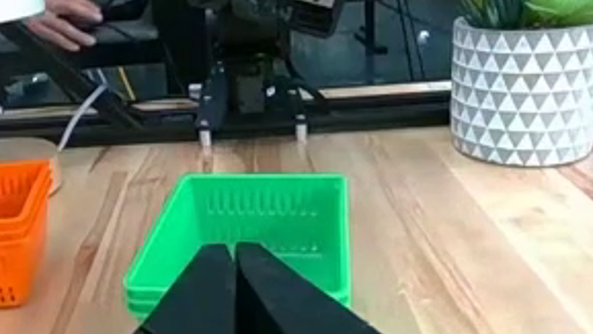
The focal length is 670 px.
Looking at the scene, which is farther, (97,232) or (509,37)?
(509,37)

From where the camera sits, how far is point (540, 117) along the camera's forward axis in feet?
2.10

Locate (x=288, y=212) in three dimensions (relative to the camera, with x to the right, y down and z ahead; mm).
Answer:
(-8, 31, 465)

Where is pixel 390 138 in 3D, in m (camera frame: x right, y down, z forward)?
(0.096, -0.031, 0.745)

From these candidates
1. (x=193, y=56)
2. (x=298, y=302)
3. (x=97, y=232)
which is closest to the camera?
(x=298, y=302)

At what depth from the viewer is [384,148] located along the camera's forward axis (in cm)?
71.8

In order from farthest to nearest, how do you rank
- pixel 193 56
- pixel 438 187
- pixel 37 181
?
1. pixel 193 56
2. pixel 438 187
3. pixel 37 181

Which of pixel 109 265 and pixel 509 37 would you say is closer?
pixel 109 265

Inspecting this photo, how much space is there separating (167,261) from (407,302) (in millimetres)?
159

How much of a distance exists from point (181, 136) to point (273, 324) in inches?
27.13

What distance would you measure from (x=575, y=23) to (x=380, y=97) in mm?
241

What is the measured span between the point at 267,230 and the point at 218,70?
35.2 centimetres

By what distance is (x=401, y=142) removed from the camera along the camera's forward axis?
2.396ft

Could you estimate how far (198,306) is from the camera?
79 millimetres

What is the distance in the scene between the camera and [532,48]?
2.035 feet

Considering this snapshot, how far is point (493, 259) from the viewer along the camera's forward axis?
0.50 meters

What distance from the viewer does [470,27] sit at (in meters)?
0.65

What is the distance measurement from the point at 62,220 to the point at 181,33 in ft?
2.07

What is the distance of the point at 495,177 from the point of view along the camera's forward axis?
0.64m

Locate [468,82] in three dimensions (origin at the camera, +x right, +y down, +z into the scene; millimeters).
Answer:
(157, -80, 668)

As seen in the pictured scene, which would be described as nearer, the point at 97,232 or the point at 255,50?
the point at 97,232

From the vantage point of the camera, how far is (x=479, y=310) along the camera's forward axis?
0.44 m

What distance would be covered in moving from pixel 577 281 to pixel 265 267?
0.42 metres
